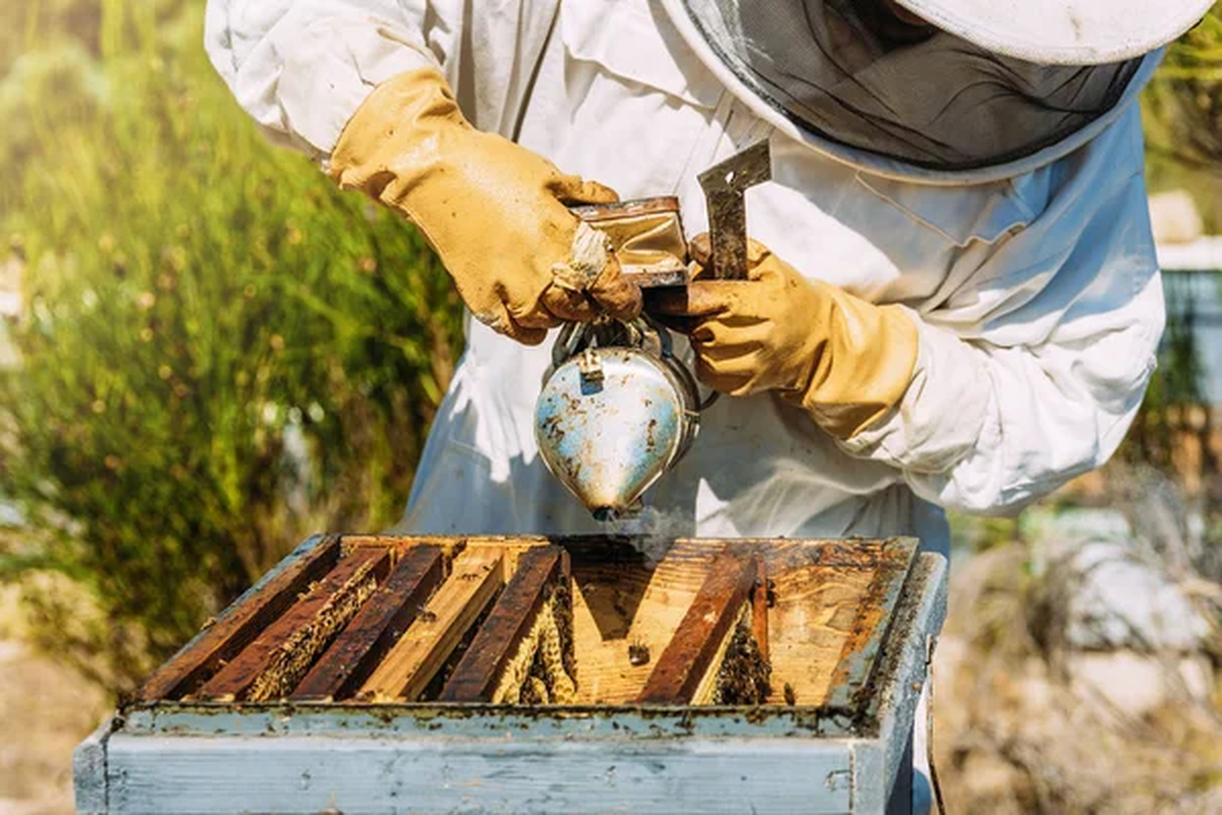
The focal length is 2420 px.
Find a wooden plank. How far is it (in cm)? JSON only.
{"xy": [243, 620], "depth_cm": 143.1}
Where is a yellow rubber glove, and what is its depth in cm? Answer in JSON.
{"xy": [485, 208], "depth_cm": 154.4}
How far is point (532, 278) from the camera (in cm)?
153.7
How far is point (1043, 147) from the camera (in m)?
1.668
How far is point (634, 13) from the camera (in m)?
1.674
